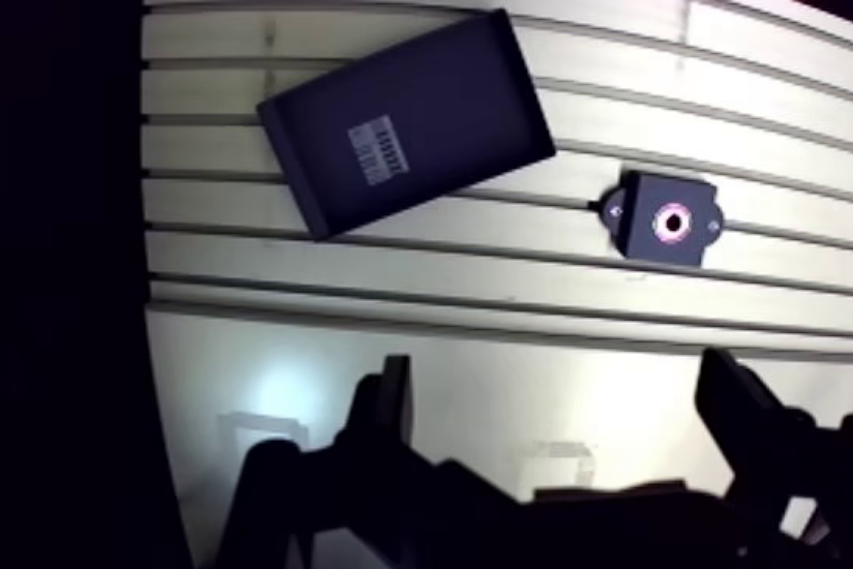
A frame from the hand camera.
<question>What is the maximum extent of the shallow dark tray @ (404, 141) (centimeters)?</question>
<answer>21.0 centimeters</answer>
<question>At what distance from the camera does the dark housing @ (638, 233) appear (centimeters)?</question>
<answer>48.6 centimeters</answer>
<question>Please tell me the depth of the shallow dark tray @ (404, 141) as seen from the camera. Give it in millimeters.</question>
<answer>474 millimeters</answer>
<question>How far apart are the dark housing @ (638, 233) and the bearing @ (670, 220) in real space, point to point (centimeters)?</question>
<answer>3.3 centimeters</answer>
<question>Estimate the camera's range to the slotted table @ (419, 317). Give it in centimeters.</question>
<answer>54.0 centimeters</answer>
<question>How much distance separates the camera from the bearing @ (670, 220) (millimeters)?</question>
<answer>487 millimeters</answer>
